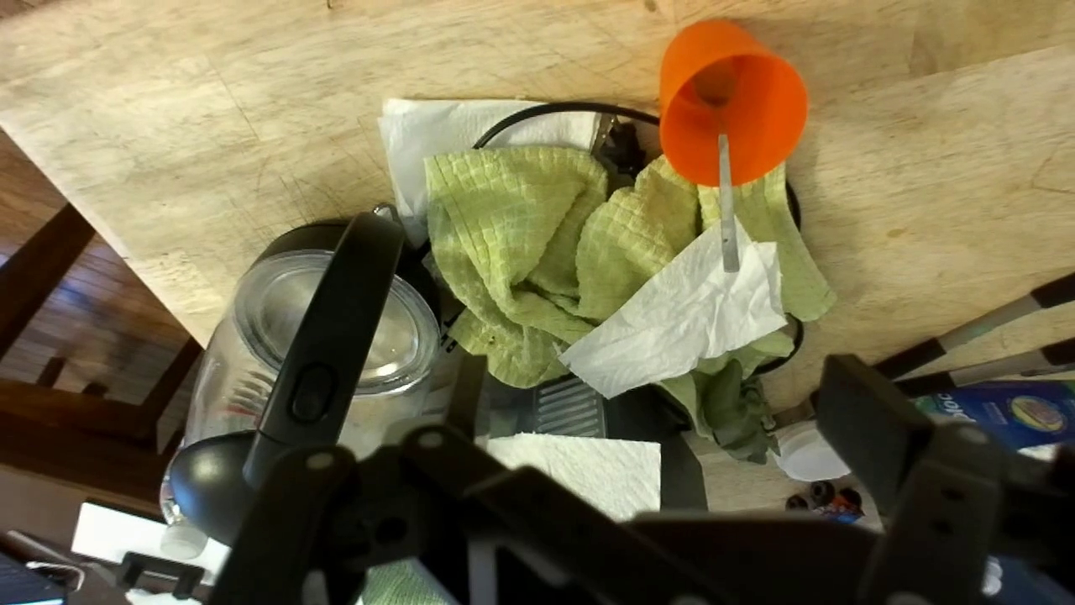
The physical length of the white napkin at <700, 312> comes to roughly 6.2 inches.
In camera coordinates, the orange cup has a depth of 12.5 inches.
From the viewpoint of this photo, the green cloth at <547, 253> is 17.2 inches away.
